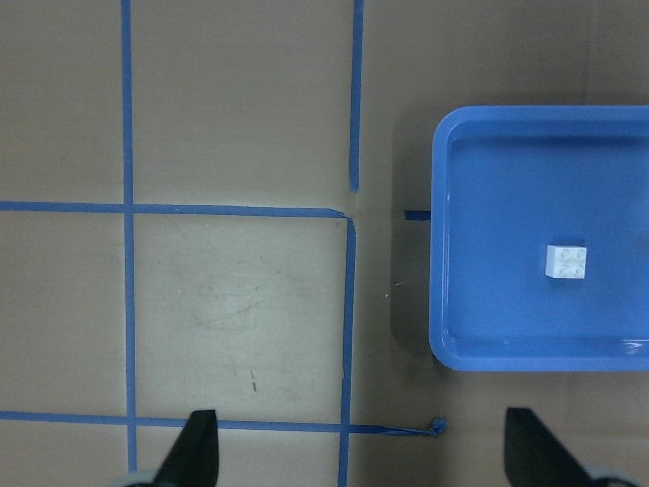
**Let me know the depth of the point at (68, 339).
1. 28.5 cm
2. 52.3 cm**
2. 52.3 cm

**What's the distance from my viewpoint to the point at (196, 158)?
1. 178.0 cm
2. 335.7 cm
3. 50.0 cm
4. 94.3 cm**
3. 50.0 cm

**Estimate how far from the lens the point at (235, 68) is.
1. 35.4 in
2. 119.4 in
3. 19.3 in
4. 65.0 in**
3. 19.3 in

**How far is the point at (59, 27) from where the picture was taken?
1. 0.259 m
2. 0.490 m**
2. 0.490 m

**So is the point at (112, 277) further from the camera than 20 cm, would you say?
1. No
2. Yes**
2. Yes

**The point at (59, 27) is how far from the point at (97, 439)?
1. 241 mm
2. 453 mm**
2. 453 mm

